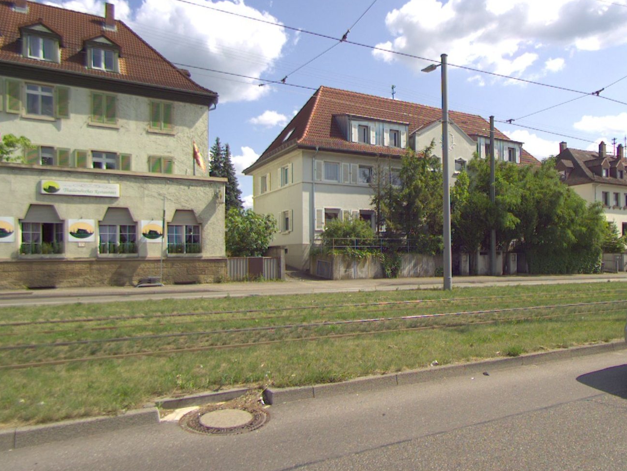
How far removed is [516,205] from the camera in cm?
3269

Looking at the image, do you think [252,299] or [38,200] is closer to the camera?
[252,299]

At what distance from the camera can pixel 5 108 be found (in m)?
25.3

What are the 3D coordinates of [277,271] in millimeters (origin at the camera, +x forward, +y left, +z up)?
(26375, 1913, -1929)

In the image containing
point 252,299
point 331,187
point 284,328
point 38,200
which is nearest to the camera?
point 284,328

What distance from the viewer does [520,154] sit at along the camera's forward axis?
1654 inches

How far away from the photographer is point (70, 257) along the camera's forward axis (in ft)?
72.7

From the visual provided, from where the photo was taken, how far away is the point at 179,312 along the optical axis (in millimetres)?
10886

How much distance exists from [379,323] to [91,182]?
17945 mm

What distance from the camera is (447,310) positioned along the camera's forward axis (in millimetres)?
10556

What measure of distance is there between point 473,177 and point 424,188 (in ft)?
34.8

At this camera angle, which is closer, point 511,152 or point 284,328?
point 284,328

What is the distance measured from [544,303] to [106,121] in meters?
24.0

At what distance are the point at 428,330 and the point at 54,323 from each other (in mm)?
6594

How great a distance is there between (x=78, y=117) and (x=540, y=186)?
2888 cm

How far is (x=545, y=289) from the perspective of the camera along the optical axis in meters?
16.4

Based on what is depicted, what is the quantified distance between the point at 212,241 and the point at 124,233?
3949 mm

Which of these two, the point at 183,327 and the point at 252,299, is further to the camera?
the point at 252,299

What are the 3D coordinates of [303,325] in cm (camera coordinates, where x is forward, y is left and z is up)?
(883, 18, -160)

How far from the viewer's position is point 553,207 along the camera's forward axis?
106 feet

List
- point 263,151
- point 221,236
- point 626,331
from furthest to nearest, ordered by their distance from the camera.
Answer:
point 263,151 → point 221,236 → point 626,331

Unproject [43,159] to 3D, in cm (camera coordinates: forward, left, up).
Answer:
(2182, 1141, 309)

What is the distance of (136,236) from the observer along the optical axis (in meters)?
23.3
